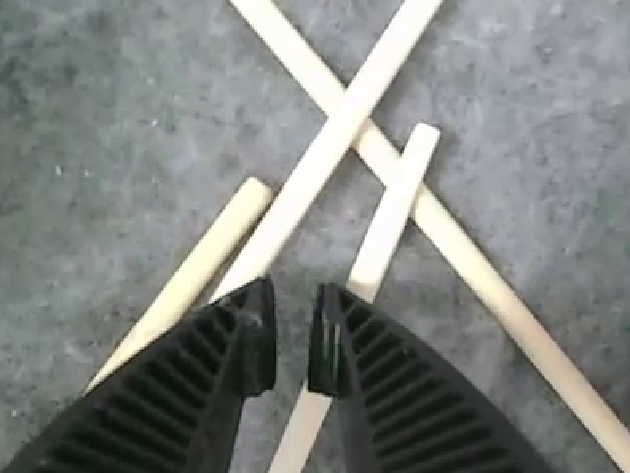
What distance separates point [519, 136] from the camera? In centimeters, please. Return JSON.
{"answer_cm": 13.2}
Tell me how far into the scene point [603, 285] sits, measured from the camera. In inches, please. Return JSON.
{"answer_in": 5.4}
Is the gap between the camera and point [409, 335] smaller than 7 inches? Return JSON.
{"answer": true}
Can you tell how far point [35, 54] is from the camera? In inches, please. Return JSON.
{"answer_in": 5.0}
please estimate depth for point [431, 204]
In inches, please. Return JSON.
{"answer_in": 5.2}
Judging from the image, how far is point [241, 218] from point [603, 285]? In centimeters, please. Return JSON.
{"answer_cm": 6.9}
